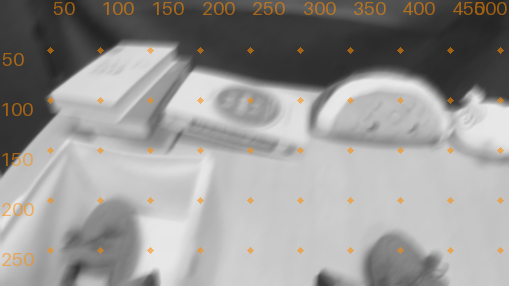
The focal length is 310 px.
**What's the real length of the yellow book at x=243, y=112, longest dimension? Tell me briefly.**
That's around 266 millimeters.

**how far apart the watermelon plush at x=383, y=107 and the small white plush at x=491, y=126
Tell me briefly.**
I get 283 millimeters.

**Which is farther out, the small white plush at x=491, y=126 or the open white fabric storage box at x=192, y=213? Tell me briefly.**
I'd go with the small white plush.

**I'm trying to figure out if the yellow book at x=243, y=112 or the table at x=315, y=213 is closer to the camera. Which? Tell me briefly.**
Pretty sure it's the table.

